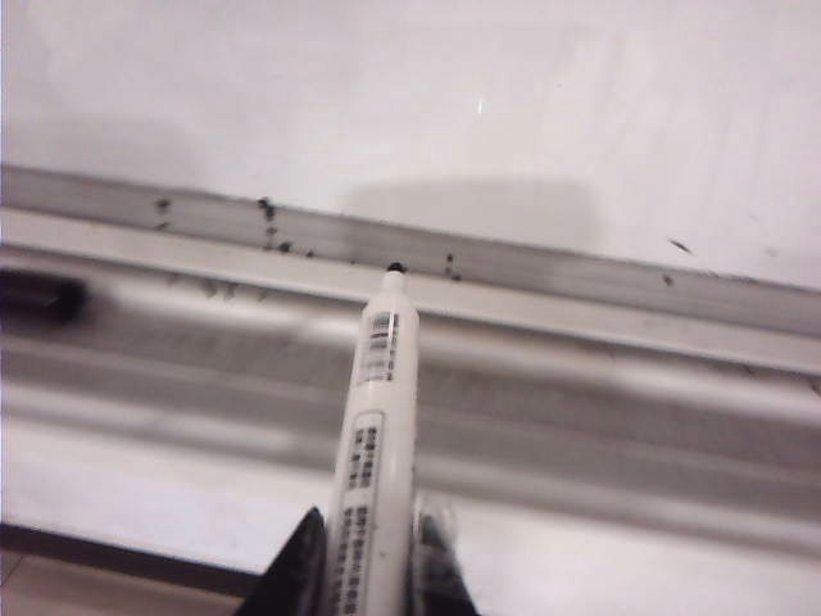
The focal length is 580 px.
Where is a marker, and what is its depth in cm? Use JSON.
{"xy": [372, 506], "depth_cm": 9.4}
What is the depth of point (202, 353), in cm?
19.2
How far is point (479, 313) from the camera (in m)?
0.21
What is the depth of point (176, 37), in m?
0.16
